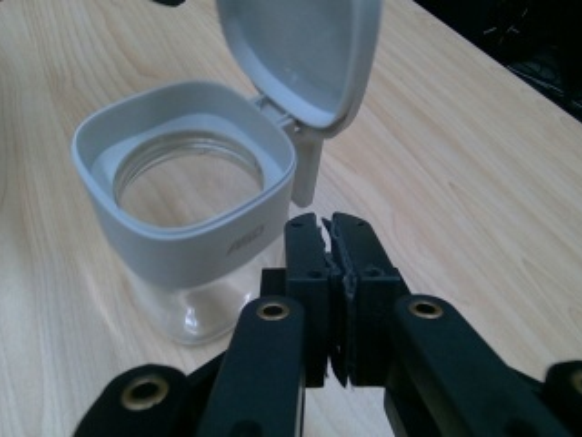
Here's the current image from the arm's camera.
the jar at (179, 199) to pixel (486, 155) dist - 25.2 cm
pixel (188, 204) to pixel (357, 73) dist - 16.2 cm
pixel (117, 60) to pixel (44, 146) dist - 11.4 cm
